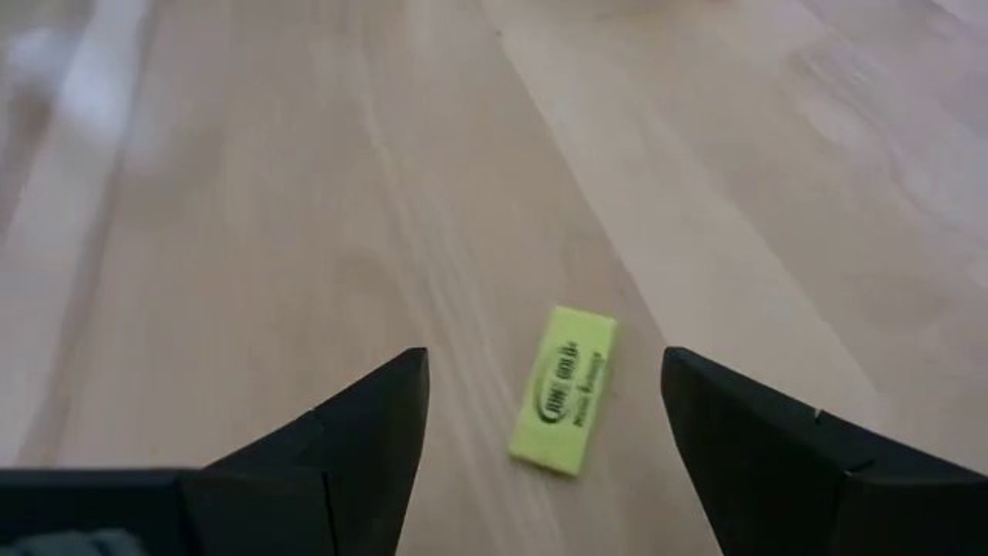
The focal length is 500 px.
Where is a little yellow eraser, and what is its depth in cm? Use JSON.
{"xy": [564, 391], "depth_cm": 13.9}
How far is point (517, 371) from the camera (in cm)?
15.1
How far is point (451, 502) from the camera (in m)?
0.132
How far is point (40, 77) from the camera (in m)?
0.284
